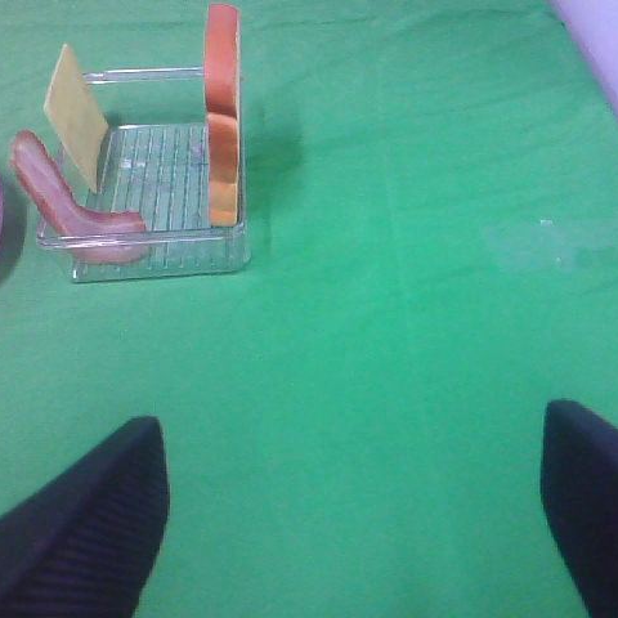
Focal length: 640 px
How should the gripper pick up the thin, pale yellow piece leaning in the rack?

Pinch it gently across its thin faces near the top edge and lift it straight up.

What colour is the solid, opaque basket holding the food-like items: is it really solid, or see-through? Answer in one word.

See-through

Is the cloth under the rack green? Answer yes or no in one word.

Yes

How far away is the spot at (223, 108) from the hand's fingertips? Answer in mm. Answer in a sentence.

The Euclidean distance from the gripper fingertips to the spot at (223, 108) is 329 mm.

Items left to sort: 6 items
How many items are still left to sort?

There are 6 items left to sort.

